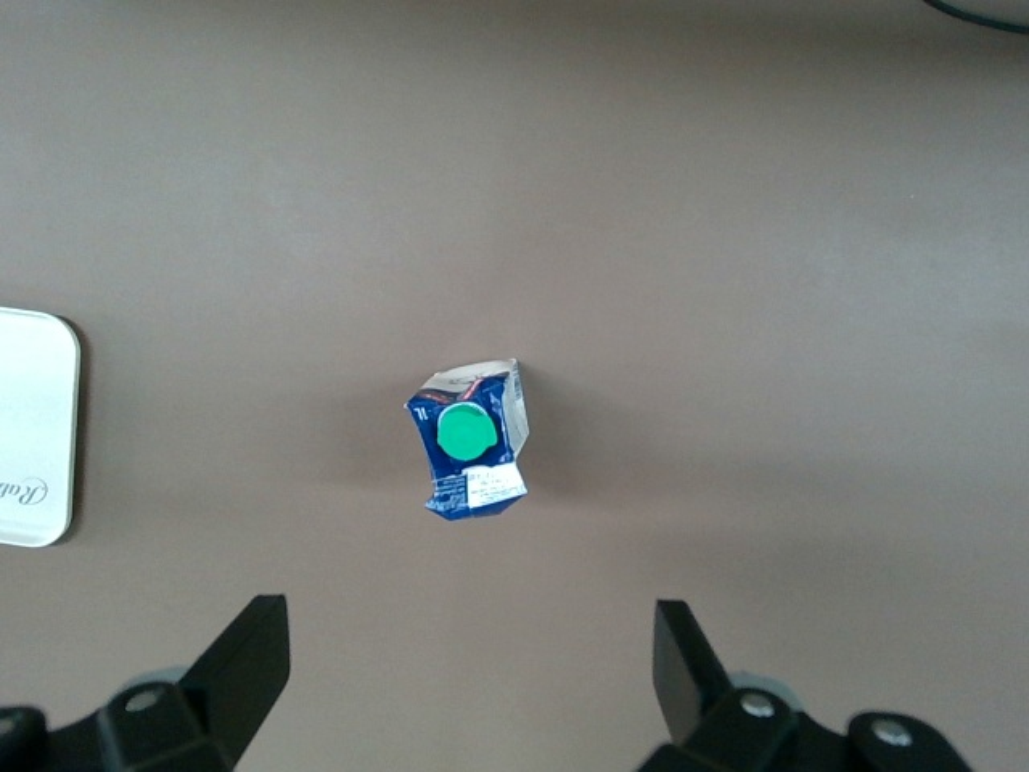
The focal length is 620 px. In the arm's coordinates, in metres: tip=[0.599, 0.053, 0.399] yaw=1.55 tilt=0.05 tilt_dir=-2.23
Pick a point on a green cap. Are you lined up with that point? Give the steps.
Green cap: pixel (467, 433)
Where the gripper would land: (510, 456)
Offset right in the picture ≈ -0.025 m
Offset up in the picture ≈ 0.014 m
Picture right, in the arm's axes = (cos(yaw), sin(yaw)) = (cos(1.55), sin(1.55)) = (0.021, 1.000)
Picture up, in the arm's axes = (-sin(yaw), cos(yaw)) = (-1.000, 0.021)
Move = offset right × picture right + offset up × picture up = -0.025 × (0.021, 1.000) + 0.014 × (-1.000, 0.021) = (-0.015, -0.025) m
New position = tip + move = (0.599, 0.053) + (-0.015, -0.025) = (0.584, 0.028) m
Length of the move = √((-0.015)² + (-0.025)²) = 0.029 m
Lined up (within 0.02 m)? 0.029 ≥ 0.02, so no
